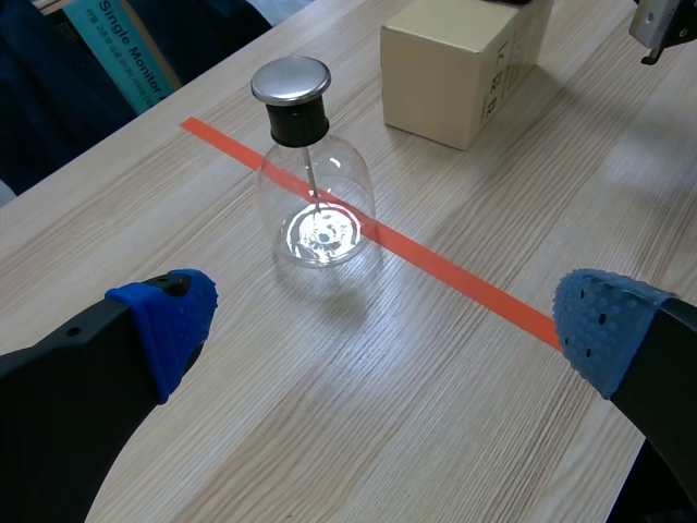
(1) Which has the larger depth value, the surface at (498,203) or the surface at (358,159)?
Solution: surface at (498,203)
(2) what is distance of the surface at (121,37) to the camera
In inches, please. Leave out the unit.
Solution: 21.2
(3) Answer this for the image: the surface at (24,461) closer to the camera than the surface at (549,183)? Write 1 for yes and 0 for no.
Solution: 1
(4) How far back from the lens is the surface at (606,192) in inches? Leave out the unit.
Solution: 14.8
